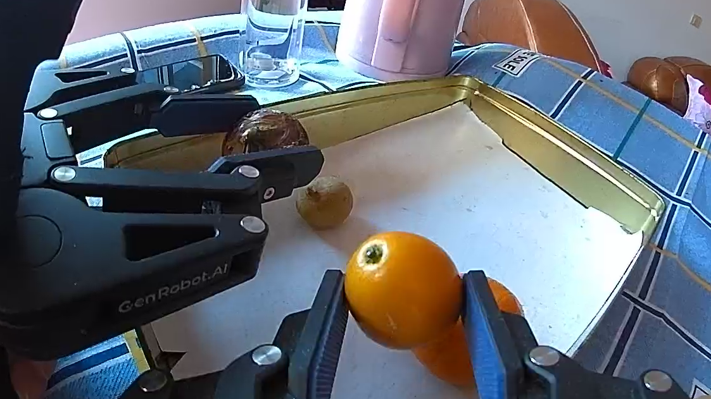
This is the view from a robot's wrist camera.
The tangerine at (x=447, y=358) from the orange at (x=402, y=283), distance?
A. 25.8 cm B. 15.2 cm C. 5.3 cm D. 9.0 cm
C

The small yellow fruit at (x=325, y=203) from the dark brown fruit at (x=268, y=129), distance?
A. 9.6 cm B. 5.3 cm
B

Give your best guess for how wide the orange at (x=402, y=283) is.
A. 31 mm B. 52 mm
A

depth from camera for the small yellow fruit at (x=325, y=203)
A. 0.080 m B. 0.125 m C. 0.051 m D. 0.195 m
D

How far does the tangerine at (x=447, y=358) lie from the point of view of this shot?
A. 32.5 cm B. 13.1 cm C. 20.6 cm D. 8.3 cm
B

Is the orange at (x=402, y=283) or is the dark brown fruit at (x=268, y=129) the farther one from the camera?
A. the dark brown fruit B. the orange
A

